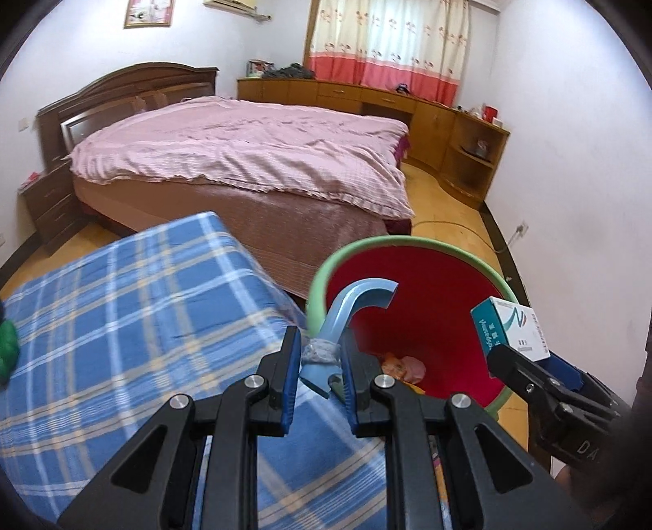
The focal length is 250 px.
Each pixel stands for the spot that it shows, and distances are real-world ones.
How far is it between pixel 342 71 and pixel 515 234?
257.3 centimetres

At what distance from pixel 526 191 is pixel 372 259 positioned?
5.144 feet

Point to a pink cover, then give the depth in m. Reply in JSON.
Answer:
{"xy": [245, 155], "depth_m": 0.714}

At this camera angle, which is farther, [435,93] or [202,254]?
[435,93]

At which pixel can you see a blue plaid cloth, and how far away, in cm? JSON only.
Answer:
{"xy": [122, 306], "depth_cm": 21.0}

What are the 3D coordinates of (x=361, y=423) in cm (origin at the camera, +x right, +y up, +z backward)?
(1.1, -4.4, -6.1)

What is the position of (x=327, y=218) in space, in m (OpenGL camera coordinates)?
(0.012, 0.131, -0.634)

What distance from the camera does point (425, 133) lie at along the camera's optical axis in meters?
2.25

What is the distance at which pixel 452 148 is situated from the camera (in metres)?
1.98

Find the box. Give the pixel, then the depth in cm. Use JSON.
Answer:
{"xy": [509, 334], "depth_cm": 11.7}

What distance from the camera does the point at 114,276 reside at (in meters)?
0.24

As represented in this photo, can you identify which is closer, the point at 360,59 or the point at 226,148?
the point at 226,148

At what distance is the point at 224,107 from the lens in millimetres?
1652

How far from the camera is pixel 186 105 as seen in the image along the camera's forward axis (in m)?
1.62

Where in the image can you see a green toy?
[8, 347]

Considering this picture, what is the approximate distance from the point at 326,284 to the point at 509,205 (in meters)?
1.79

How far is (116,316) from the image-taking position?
7.81 inches

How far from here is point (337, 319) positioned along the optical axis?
118mm

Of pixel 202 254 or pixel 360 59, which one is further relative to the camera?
pixel 360 59

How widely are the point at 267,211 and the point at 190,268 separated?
429 millimetres

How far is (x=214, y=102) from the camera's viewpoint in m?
1.84
